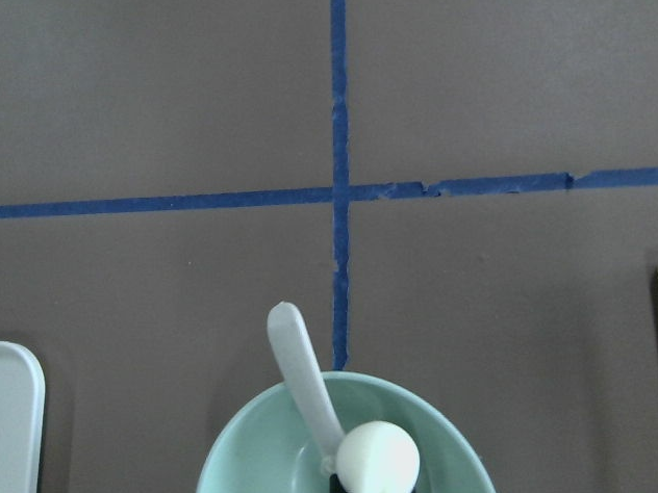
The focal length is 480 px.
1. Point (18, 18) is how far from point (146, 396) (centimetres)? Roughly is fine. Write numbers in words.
thirty-two centimetres
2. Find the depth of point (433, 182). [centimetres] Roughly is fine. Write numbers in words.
twenty-eight centimetres
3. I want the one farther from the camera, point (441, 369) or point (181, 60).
point (181, 60)
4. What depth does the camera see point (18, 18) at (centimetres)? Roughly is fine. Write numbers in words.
thirty-eight centimetres
